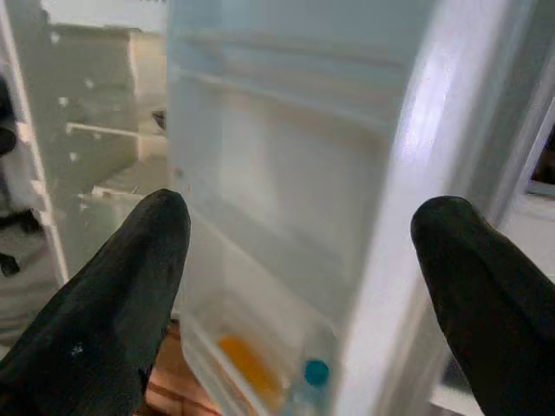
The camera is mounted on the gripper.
(1) Is the blue cap located at column 314, row 375 or the spot at column 57, row 102 the nearer one?
Solution: blue cap located at column 314, row 375
(2) Is the spot at column 526, row 175 or the spot at column 197, row 104 the nearer one?
Solution: spot at column 526, row 175
(3) Is the spot at column 109, row 360 or the spot at column 188, row 344 the nearer one?
Solution: spot at column 109, row 360
(4) Is the spot at column 470, row 136 or the spot at column 350, row 315 the nearer one?
Solution: spot at column 470, row 136
(5) How far is the blue cap located at column 314, row 375 from the spot at column 350, row 315 (centimetres)? Leave out the unit.
Solution: 16.4
(6) what is distance between the spot at column 188, row 344 and the spot at column 57, row 102
(Unit: centimetres) Leave out the unit.
Solution: 57.1
(7) From the spot at column 470, row 136, how far is the spot at column 526, row 175 (centimetres)? Leave out the unit.
Solution: 5.6
(8) What distance separates the spot at column 109, row 360 from the spot at column 197, row 104 (centimetres)? Leave out the unit.
Solution: 43.5
